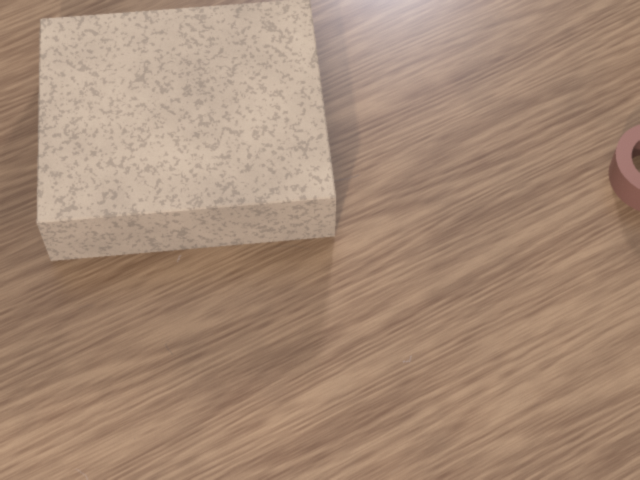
**Question:** Kindly provide the distance between the box @ (x=181, y=130) and the point at (x=291, y=223). Give it in centimeters.
**Answer:** Approx. 7.8 cm.

**Question:** Kindly provide the distance between the point at (x=246, y=363) and the point at (x=67, y=48). Give it in centimeters.
**Answer:** Approx. 20.7 cm.

**Question:** Kindly provide the distance between the point at (x=535, y=381) and the point at (x=463, y=150). Give it in centimeters.
**Answer:** Approx. 14.7 cm.

**Question:** Kindly provide the distance between the point at (x=315, y=400) and the point at (x=335, y=218). Give it in centimeters.
**Answer:** Approx. 9.9 cm.

**Question:** If I'm looking through this camera, how far away is the box @ (x=181, y=130)? Give it in centimeters.
**Answer:** Approx. 65.2 cm.

**Question:** What distance separates the point at (x=67, y=48) from the camera? Give it in centimeters.
**Answer:** Approx. 68.0 cm.

**Question:** Can you tell how far the point at (x=246, y=363) is from the camera? Give it in centimeters.
**Answer:** Approx. 62.8 cm.

